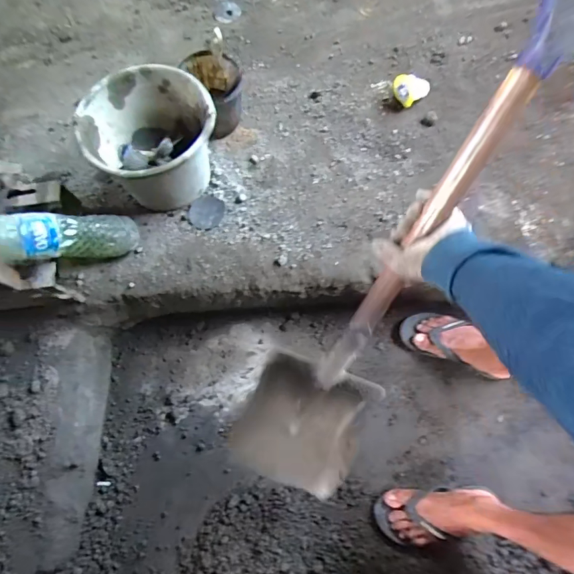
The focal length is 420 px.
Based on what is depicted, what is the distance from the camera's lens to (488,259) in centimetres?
45.6

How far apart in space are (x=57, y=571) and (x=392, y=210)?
100.3 centimetres

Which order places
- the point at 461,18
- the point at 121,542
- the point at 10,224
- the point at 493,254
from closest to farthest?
1. the point at 493,254
2. the point at 10,224
3. the point at 121,542
4. the point at 461,18

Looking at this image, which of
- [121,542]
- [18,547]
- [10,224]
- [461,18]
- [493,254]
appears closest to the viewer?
[493,254]

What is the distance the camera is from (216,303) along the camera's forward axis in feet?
3.05

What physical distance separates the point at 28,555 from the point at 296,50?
127.6 centimetres

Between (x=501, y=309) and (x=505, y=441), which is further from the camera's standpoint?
(x=505, y=441)

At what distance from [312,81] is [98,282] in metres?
0.71

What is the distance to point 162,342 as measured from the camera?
3.332 feet

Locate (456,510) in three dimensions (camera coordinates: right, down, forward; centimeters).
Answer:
(33.9, 44.6, 82.9)

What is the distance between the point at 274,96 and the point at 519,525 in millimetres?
1038

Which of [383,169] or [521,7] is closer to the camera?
[383,169]

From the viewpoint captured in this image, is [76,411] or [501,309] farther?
[76,411]

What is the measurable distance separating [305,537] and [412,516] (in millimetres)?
231

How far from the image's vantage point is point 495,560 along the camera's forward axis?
859 millimetres

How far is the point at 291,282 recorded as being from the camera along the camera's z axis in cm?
88.5

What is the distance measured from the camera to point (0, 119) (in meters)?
1.04

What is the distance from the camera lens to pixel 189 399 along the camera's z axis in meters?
0.98

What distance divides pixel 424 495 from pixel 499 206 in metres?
0.63

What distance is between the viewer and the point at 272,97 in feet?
3.37

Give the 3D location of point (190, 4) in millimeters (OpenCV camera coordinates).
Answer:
(-257, -753, 1107)

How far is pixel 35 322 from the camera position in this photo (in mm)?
897

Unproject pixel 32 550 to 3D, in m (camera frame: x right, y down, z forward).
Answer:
(-0.486, 0.504, 0.795)
